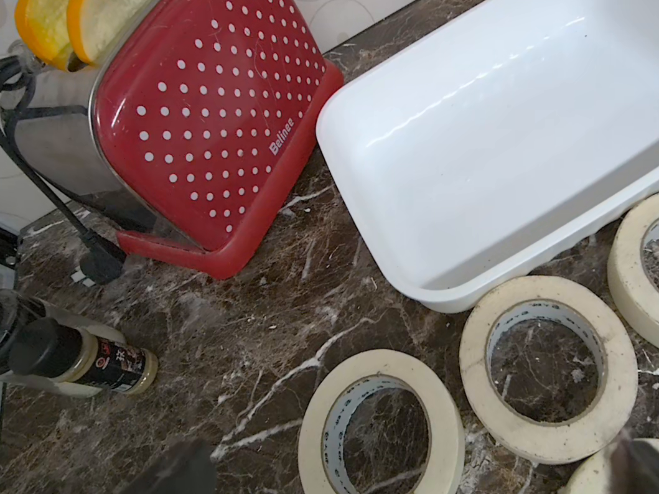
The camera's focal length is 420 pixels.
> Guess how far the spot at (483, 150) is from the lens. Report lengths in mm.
Roughly 398 mm.
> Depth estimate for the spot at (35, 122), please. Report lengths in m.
Estimated at 0.375 m.
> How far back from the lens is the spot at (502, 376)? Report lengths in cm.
It's 30.5 cm away.
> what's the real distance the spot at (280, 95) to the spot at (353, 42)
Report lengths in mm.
About 198 mm apart.
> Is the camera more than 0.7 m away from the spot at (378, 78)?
no
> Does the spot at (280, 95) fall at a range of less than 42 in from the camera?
yes
